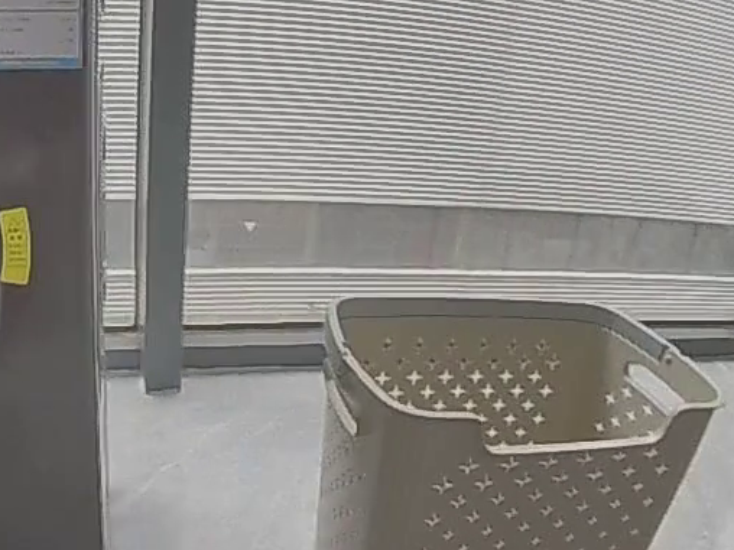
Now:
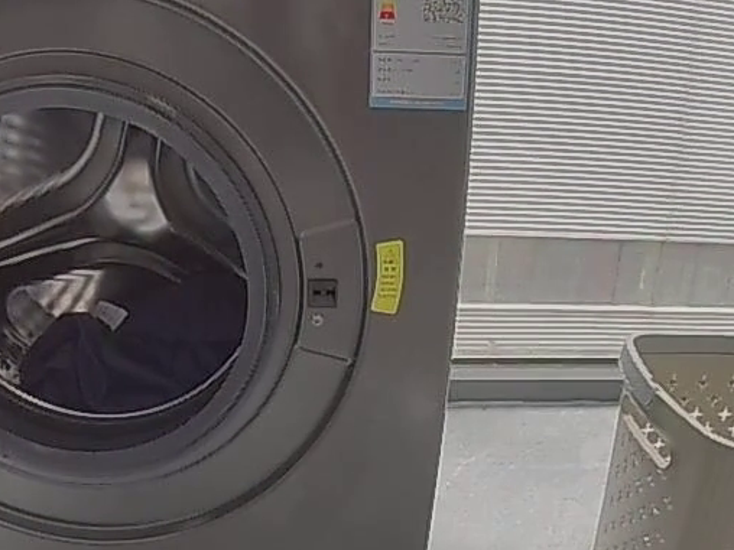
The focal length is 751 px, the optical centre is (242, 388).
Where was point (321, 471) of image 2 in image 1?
out of view
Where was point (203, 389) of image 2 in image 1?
out of view
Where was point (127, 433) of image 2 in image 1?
out of view
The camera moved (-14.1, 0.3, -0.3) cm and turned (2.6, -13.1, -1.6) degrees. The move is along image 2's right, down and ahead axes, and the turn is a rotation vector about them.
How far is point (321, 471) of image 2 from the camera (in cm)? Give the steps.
In image 1: out of view, so can't triangulate
Depth ~ 61.2 cm
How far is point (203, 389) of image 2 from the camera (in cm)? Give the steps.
In image 1: out of view, so can't triangulate
Depth ~ 61.8 cm
